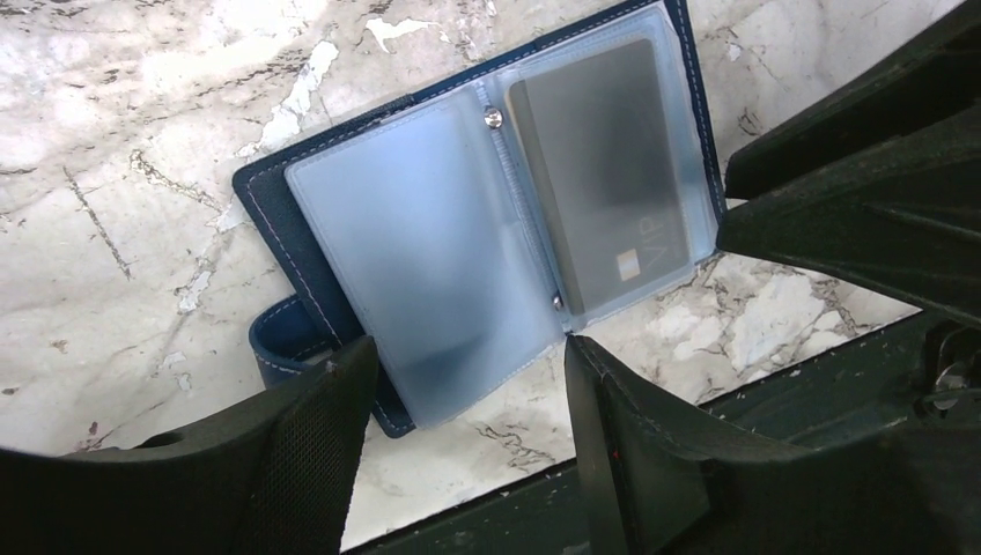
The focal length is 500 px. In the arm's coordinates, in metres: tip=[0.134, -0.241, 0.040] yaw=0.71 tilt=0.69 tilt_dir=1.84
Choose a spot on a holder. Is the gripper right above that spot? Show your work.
Holder: at (428, 231)
Going straight down, the gripper lands at: (452, 325)
Error right in the image ≈ -0.007 m
Error up in the image ≈ 0.031 m
Image right, in the arm's axes = (cos(yaw), sin(yaw)) = (cos(0.71), sin(0.71)) = (0.758, 0.652)
Image up, in the arm's axes = (-sin(yaw), cos(yaw)) = (-0.652, 0.758)
Move = error right × image right + error up × image up = -0.007 × (0.758, 0.652) + 0.031 × (-0.652, 0.758) = (-0.026, 0.019) m
Goal = tip + move = (0.134, -0.241) + (-0.026, 0.019) = (0.108, -0.222) m
Length of the move = √((-0.026)² + 0.019²) = 0.032 m
Lined up (within 0.02 m)? 0.032 ≥ 0.02, so no
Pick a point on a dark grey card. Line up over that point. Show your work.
Dark grey card: at (607, 174)
Going straight down, the gripper lands at: (452, 325)
Error right in the image ≈ 0.058 m
Error up in the image ≈ 0.048 m
Image right, in the arm's axes = (cos(yaw), sin(yaw)) = (cos(0.71), sin(0.71)) = (0.758, 0.652)
Image up, in the arm's axes = (-sin(yaw), cos(yaw)) = (-0.652, 0.758)
Move = error right × image right + error up × image up = 0.058 × (0.758, 0.652) + 0.048 × (-0.652, 0.758) = (0.013, 0.074) m
Goal = tip + move = (0.134, -0.241) + (0.013, 0.074) = (0.147, -0.167) m
Length of the move = √(0.013² + 0.074²) = 0.075 m
Lined up before moving (within 0.02 m)? 0.075 ≥ 0.02, so no
